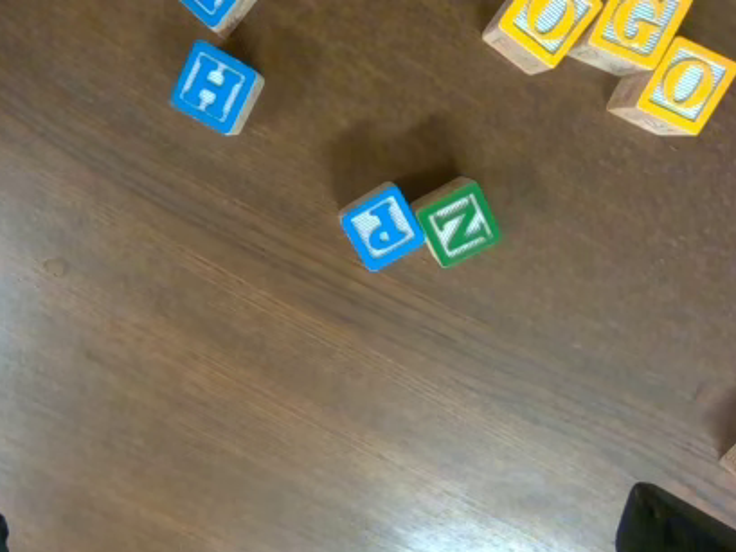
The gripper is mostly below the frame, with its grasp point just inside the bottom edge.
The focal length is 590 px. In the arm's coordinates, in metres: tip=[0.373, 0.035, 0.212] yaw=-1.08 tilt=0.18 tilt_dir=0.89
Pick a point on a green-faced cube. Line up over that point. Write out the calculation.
Green-faced cube: at (456, 216)
Where the gripper would land: (322, 269)
Gap right in the picture ≈ 0.060 m
Gap up in the picture ≈ 0.032 m
Picture right, in the arm's axes = (cos(yaw), sin(yaw)) = (cos(-1.08), sin(-1.08)) = (0.471, -0.882)
Picture up, in the arm's axes = (-sin(yaw), cos(yaw)) = (0.882, 0.471)
Move = gap right × picture right + gap up × picture up = 0.060 × (0.471, -0.882) + 0.032 × (0.882, 0.471) = (0.056, -0.038) m
New position = tip + move = (0.373, 0.035) + (0.056, -0.038) = (0.429, -0.003) m
Length of the move = √(0.056² + (-0.038)²) = 0.068 m
Lined up before the move (within 0.02 m)? 0.068 ≥ 0.02, so no
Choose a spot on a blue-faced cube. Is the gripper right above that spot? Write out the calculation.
Blue-faced cube: at (378, 223)
Where the gripper would land: (322, 269)
Gap right in the picture ≈ 0.025 m
Gap up in the picture ≈ 0.028 m
Picture right, in the arm's axes = (cos(yaw), sin(yaw)) = (cos(-1.08), sin(-1.08)) = (0.471, -0.882)
Picture up, in the arm's axes = (-sin(yaw), cos(yaw)) = (0.882, 0.471)
Move = gap right × picture right + gap up × picture up = 0.025 × (0.471, -0.882) + 0.028 × (0.882, 0.471) = (0.036, -0.009) m
New position = tip + move = (0.373, 0.035) + (0.036, -0.009) = (0.409, 0.026) m
Length of the move = √(0.036² + (-0.009)²) = 0.037 m
Lined up (within 0.02 m)? 0.037 ≥ 0.02, so no
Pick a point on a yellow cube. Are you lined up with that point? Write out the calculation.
Yellow cube: at (666, 99)
Where the gripper would land: (322, 269)
Gap right in the picture ≈ 0.143 m
Gap up in the picture ≈ 0.082 m
Picture right, in the arm's axes = (cos(yaw), sin(yaw)) = (cos(-1.08), sin(-1.08)) = (0.471, -0.882)
Picture up, in the arm's axes = (-sin(yaw), cos(yaw)) = (0.882, 0.471)
Move = gap right × picture right + gap up × picture up = 0.143 × (0.471, -0.882) + 0.082 × (0.882, 0.471) = (0.140, -0.088) m
New position = tip + move = (0.373, 0.035) + (0.140, -0.088) = (0.513, -0.053) m
Length of the move = √(0.140² + (-0.088)²) = 0.165 m
Lined up (within 0.02 m)? 0.165 ≥ 0.02, so no
